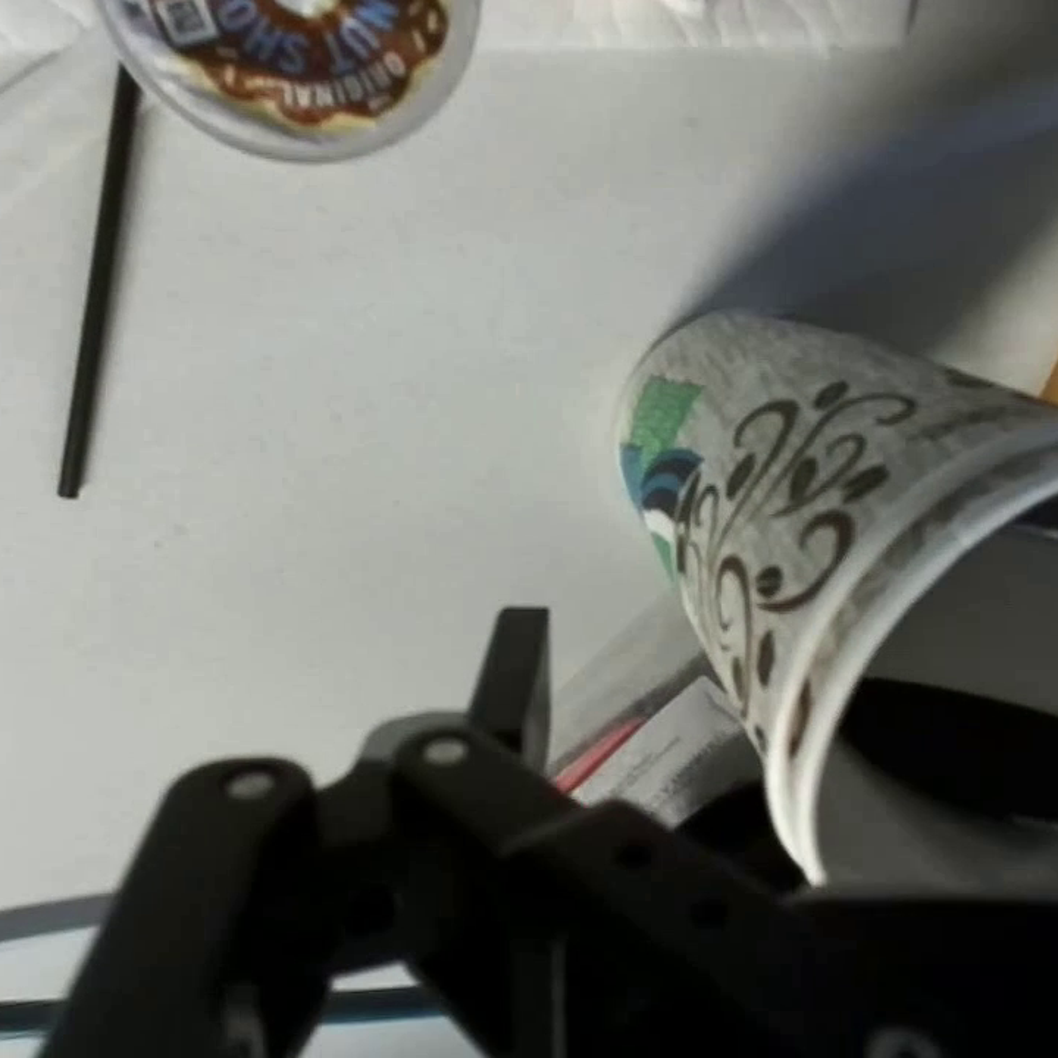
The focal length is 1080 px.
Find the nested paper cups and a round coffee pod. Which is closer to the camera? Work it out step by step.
Nested paper cups: at (758, 485), depth ≈ 17.5 cm
Round coffee pod: at (297, 60), depth ≈ 15.0 cm
Comparison: 15.0 < 17.5
Closer: round coffee pod
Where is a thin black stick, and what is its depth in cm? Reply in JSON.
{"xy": [97, 281], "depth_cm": 19.8}
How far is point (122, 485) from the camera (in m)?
0.220
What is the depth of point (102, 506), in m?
0.221
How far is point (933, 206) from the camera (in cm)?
24.8
